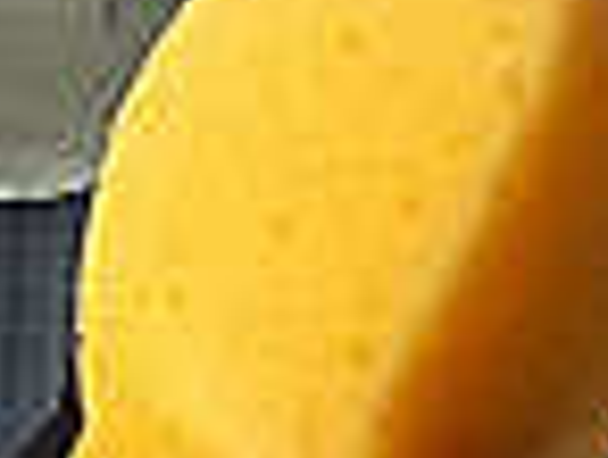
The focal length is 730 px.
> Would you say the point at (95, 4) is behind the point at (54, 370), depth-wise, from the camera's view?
no
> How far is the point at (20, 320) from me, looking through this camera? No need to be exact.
about 33 in
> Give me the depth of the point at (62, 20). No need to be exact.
about 24 in
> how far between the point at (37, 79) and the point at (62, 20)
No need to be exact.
about 2 in
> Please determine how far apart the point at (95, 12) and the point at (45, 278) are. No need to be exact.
about 13 in
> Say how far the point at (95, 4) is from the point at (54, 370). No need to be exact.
about 16 in
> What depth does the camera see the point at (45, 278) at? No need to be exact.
about 32 in
